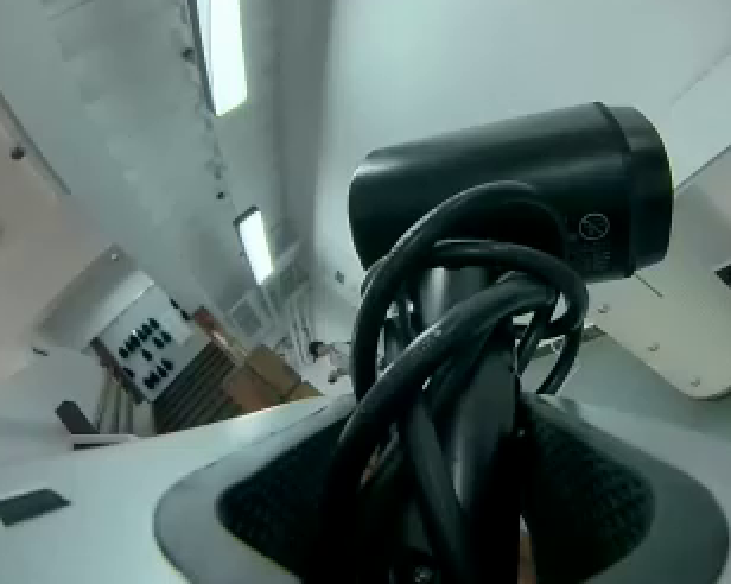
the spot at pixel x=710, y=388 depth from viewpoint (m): 0.865
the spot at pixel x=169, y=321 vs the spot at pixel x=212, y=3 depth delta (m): 5.143
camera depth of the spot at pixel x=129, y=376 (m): 5.469
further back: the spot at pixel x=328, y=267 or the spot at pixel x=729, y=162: spot at pixel x=328, y=267
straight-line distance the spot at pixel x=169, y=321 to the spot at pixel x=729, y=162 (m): 7.177
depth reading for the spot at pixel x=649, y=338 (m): 0.890
